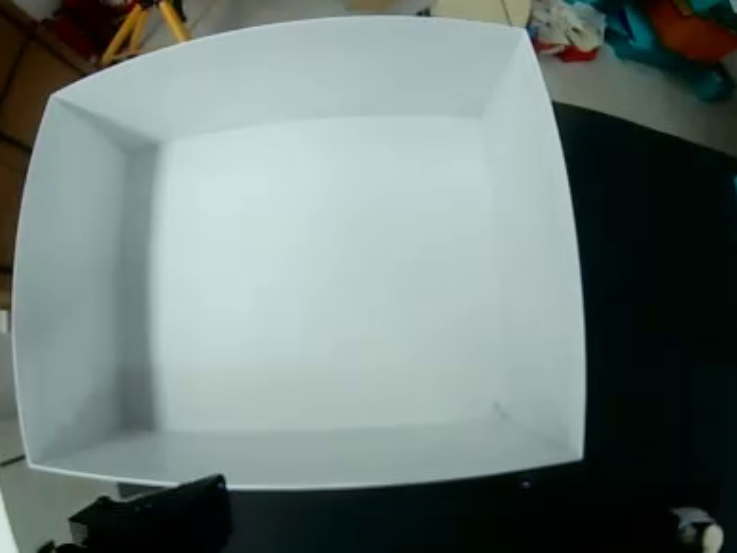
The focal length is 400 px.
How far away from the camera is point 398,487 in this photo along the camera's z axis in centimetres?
31.9

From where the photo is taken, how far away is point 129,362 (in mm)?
333

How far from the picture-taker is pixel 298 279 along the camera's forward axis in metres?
0.34

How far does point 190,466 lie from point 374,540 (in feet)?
0.64

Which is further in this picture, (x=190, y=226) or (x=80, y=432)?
(x=190, y=226)

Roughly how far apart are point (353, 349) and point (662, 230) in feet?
1.19

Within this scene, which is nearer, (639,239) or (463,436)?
(463,436)

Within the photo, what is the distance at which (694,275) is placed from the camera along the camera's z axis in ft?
1.16

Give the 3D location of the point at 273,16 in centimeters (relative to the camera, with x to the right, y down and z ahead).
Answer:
(-35.5, -102.4, 128.0)

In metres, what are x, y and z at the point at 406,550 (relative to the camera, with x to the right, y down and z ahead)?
(0.036, 0.252, 0.309)

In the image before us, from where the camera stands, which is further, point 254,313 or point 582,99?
point 582,99

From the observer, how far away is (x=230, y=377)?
1.090ft

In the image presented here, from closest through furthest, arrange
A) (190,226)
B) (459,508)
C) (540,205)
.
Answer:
(540,205) → (459,508) → (190,226)

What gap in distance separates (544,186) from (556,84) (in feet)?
4.39

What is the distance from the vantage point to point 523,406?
0.28 metres

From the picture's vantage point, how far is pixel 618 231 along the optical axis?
35.7cm

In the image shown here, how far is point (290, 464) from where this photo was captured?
227mm

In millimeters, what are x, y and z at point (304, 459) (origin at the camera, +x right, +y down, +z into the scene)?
(-43, 118, 239)

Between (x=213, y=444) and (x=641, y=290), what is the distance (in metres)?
0.43

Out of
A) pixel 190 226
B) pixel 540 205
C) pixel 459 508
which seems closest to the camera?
pixel 540 205

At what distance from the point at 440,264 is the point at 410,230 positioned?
4.0 cm

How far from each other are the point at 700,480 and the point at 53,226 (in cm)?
72.4

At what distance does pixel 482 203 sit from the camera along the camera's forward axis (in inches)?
14.05
